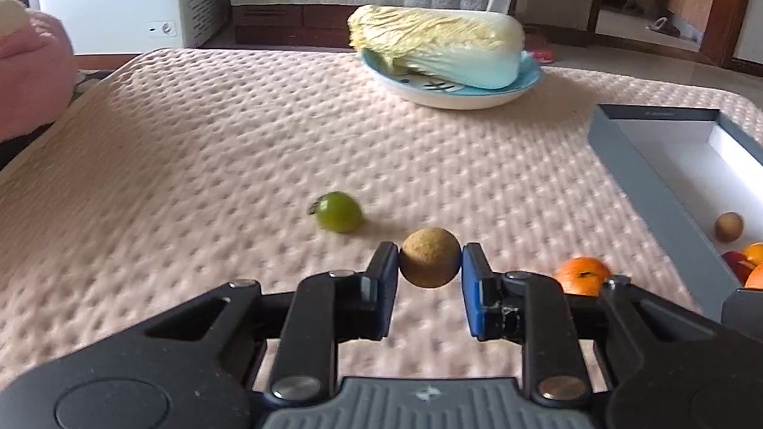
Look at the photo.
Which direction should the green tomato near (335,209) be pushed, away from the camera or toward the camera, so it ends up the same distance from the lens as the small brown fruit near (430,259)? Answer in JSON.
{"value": "toward the camera"}

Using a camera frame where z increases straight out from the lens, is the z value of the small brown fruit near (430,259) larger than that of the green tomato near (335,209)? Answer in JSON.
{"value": "no"}

